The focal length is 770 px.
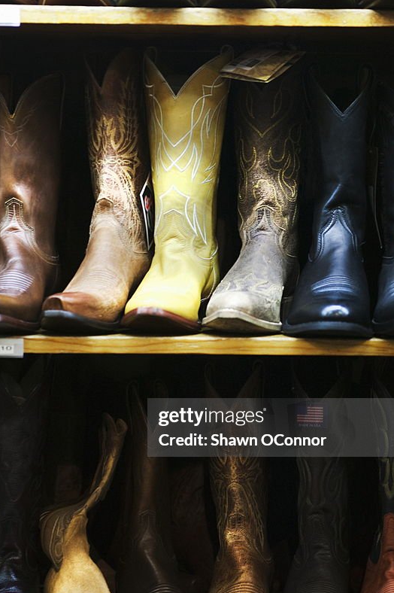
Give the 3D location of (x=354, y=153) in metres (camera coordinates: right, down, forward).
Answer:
(0.28, -0.26, 1.39)

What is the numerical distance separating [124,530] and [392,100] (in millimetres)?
951

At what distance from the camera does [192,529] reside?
155 centimetres

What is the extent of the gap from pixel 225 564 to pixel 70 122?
98cm

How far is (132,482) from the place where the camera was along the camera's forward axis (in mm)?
1478

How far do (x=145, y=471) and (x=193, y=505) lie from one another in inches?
6.6

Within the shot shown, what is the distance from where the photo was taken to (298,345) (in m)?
1.26

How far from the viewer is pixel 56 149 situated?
153 centimetres

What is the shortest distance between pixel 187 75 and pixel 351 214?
0.47m

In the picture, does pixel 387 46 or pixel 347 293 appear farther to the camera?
pixel 387 46

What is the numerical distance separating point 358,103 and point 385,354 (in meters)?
0.45

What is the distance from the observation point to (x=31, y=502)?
1438 mm

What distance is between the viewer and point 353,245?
1.39 meters

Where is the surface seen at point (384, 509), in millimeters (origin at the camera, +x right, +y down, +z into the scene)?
(343, 389, 1402)

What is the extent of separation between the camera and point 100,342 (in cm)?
126

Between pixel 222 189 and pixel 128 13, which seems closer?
pixel 128 13

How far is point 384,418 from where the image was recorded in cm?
142

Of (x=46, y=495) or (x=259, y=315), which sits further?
(x=46, y=495)

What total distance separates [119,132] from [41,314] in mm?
398

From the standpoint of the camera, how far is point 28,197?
147 cm

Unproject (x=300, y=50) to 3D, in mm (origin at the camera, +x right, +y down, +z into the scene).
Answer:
(193, -457, 1434)
